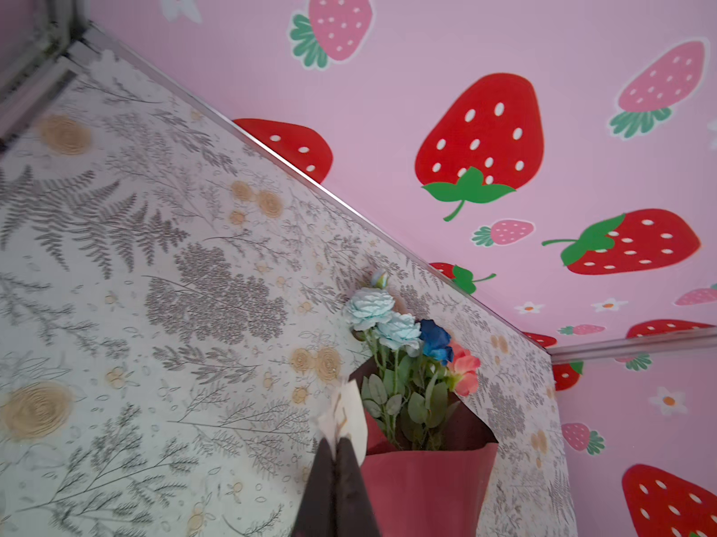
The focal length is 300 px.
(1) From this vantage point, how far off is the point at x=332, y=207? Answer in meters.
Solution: 0.492 m
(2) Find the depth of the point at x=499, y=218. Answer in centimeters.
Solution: 53.1 cm
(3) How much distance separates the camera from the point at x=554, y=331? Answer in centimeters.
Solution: 82.8 cm
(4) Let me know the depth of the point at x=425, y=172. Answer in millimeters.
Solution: 473 mm
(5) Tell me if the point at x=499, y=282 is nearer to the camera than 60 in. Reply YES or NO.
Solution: YES
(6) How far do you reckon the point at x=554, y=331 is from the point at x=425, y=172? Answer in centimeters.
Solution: 62.1 cm
